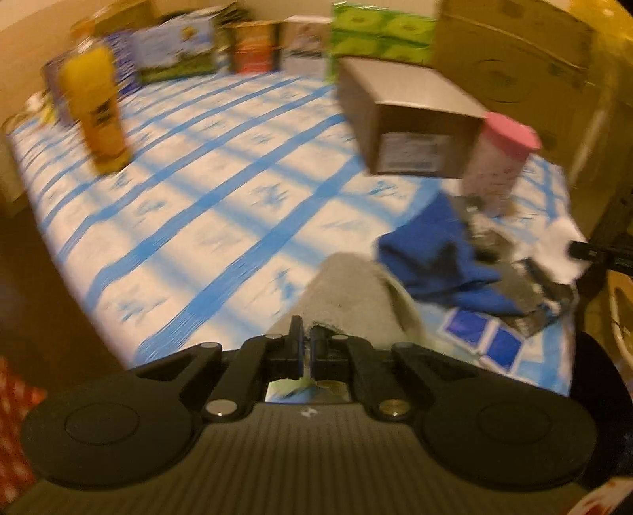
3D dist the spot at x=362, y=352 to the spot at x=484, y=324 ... 23 cm
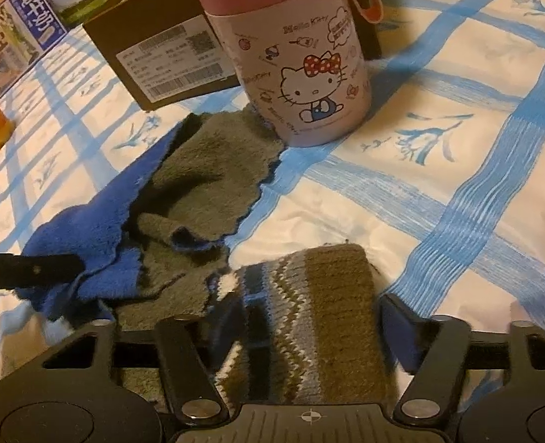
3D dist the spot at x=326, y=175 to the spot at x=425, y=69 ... 12 cm
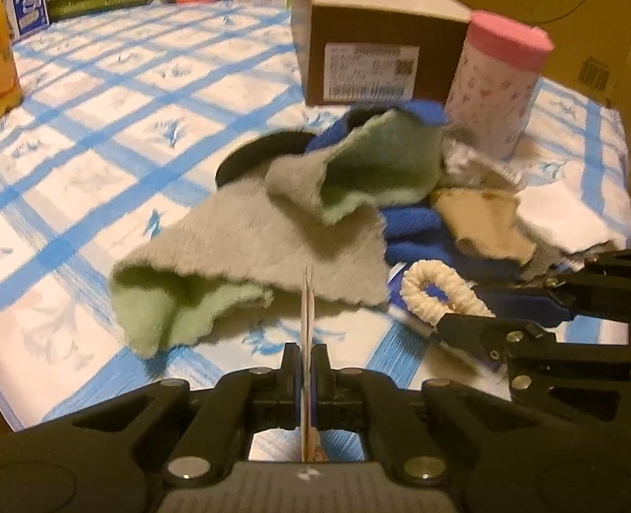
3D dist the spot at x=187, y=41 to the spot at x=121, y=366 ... 56 cm
